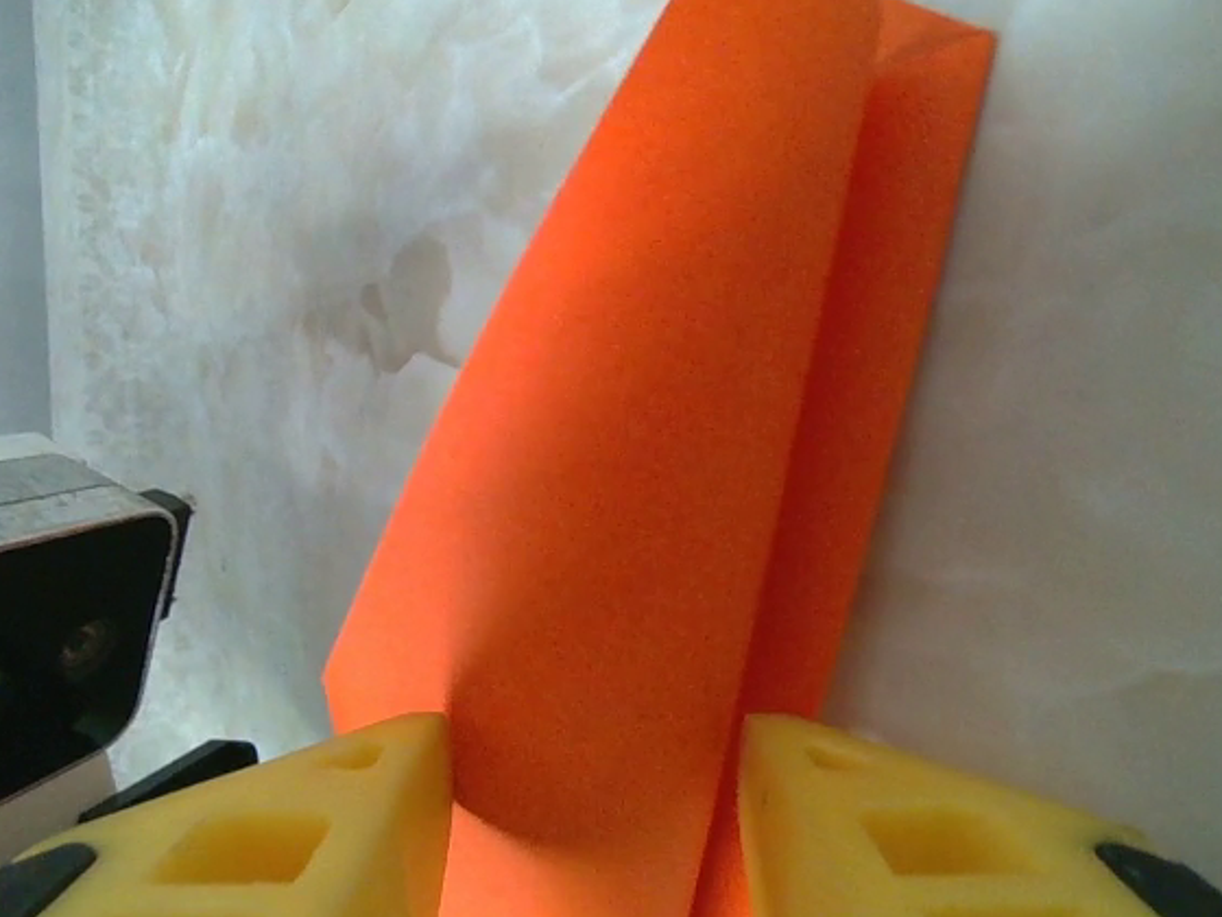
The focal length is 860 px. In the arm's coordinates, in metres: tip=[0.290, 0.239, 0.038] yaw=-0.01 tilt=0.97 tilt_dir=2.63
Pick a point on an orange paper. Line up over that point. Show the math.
Orange paper: at (594, 566)
Where the gripper would land: (597, 757)
Gap right in the picture: about 0.004 m
Gap up in the picture: about 0.022 m
Picture right, in the arm's axes = (cos(yaw), sin(yaw)) = (cos(-0.01), sin(-0.01)) = (1.000, -0.010)
Picture up, in the arm's axes = (-sin(yaw), cos(yaw)) = (0.010, 1.000)
Move = gap right * picture right + gap up * picture up = 0.004 * (1.000, -0.010) + 0.022 * (0.010, 1.000) = (0.004, 0.022) m
Goal = tip + move = (0.290, 0.239) + (0.004, 0.022) = (0.294, 0.261) m
Length of the move = sqrt(0.004^2 + 0.022^2) = 0.022 m
Lined up to begin with (within 0.02 m)? 0.022 >= 0.02, so no
